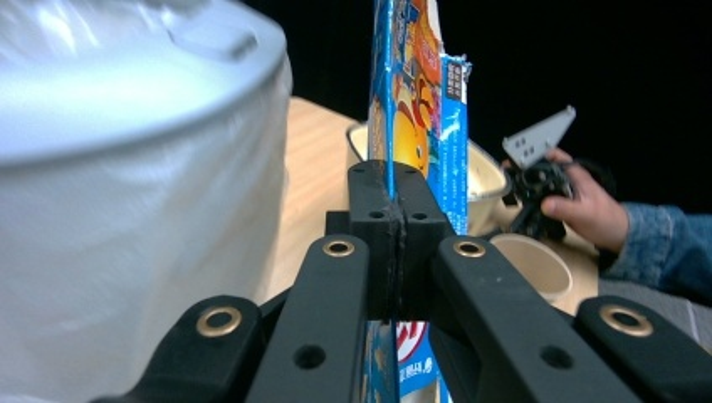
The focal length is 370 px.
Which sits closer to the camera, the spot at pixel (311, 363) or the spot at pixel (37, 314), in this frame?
The spot at pixel (311, 363), it seems.

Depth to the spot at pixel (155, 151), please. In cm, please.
It's roughly 8.2 centimetres from the lens.

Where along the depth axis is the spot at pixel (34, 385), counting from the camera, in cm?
I'd say 8.4 centimetres.

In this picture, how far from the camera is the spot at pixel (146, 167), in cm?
Roughly 8.1 centimetres from the viewpoint.

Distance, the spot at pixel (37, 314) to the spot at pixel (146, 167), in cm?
They're about 3.8 centimetres apart.

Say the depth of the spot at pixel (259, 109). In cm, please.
I'd say 12.2 centimetres.

